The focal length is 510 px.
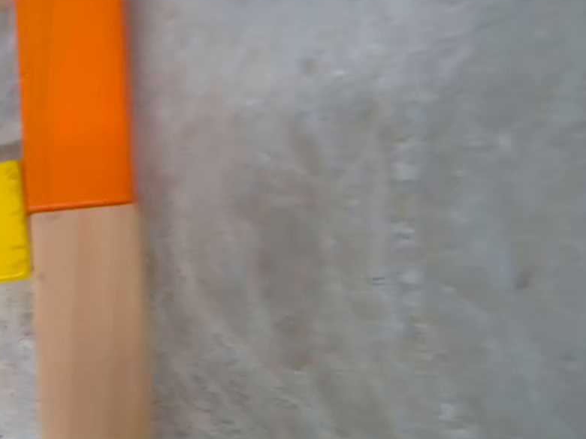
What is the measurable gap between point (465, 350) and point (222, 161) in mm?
80

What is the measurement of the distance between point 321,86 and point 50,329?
0.316 ft

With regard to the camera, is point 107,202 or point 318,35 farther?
point 318,35

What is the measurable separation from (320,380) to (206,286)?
0.040 metres

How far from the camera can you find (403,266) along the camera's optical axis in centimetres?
15.0

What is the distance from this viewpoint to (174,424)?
13.8 centimetres

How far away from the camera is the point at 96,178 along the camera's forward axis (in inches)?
5.02

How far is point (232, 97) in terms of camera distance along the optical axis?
0.152 meters

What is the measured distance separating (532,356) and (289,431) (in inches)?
2.50

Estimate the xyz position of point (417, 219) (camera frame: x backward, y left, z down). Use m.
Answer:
(-0.152, -0.030, 0.001)

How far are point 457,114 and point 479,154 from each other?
0.011 metres

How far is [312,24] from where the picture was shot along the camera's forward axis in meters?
0.157

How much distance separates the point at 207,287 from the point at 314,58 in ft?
0.214

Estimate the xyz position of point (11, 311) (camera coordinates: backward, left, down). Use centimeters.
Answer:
(-13.5, 8.4, 2.5)

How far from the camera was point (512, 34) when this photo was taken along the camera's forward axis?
162 mm

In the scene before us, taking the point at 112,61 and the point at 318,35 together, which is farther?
the point at 318,35

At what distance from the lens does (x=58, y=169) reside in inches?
4.98

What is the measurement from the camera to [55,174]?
0.126 m

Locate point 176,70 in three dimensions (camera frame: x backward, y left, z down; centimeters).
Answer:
(-15.1, 3.4, -4.0)

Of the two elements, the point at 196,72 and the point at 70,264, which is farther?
the point at 196,72

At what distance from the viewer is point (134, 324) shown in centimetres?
12.5
